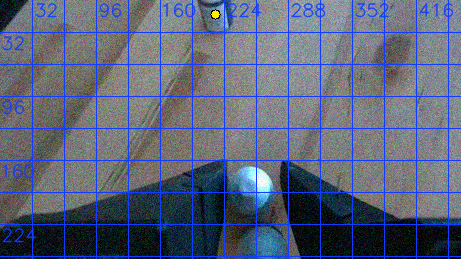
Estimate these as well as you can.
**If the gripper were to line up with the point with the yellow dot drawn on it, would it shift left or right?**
left

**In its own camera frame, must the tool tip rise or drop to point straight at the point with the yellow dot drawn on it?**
up

